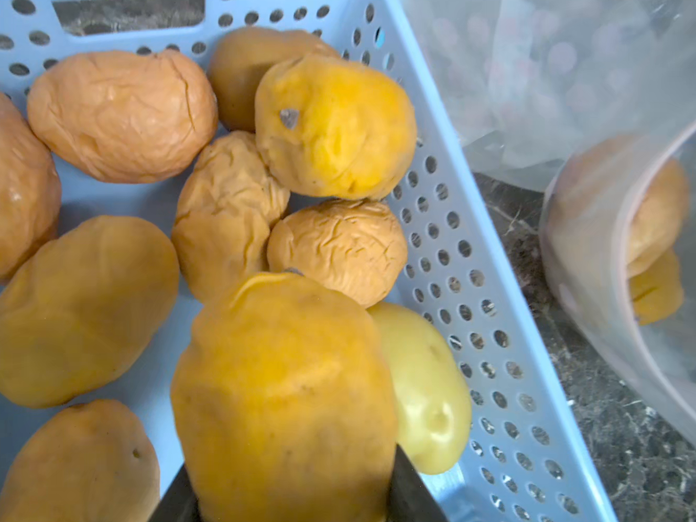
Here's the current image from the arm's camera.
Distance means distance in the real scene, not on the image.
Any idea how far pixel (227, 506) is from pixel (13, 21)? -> Around 196mm
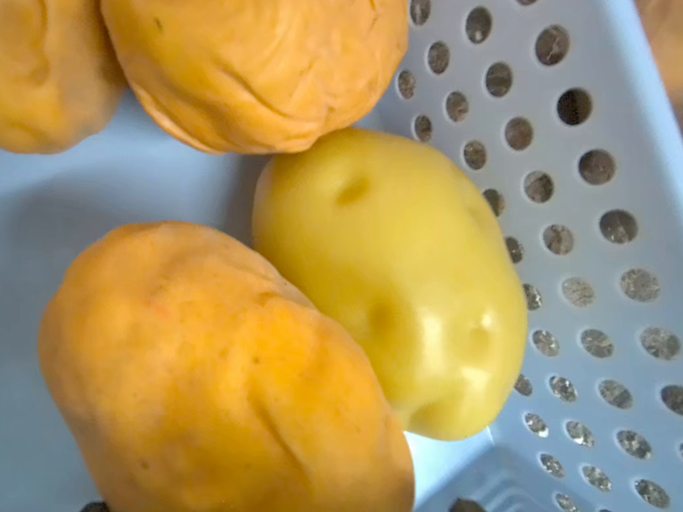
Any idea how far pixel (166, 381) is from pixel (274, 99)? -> Around 57mm
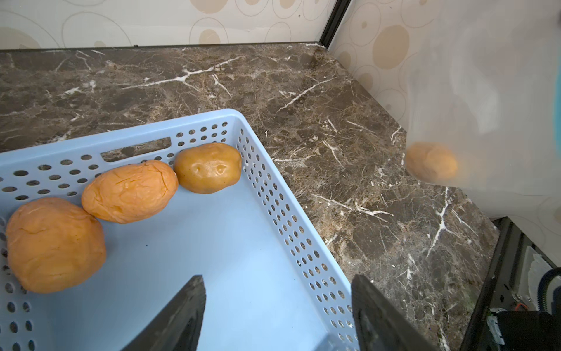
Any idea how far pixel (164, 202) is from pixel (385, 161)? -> Around 450mm
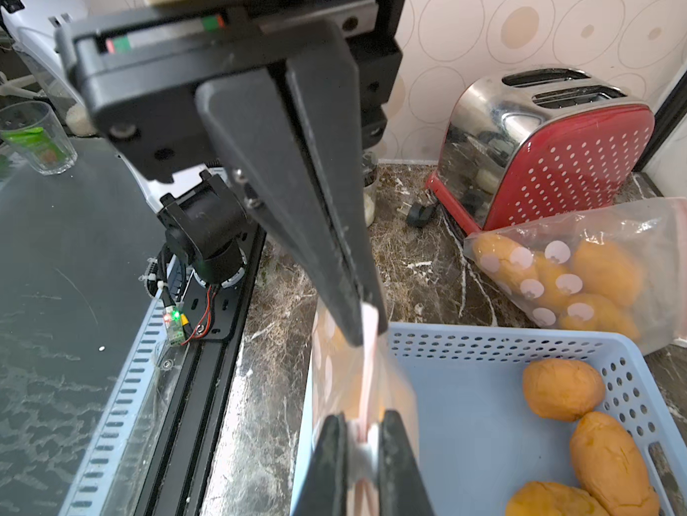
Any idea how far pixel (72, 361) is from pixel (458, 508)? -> Around 459mm
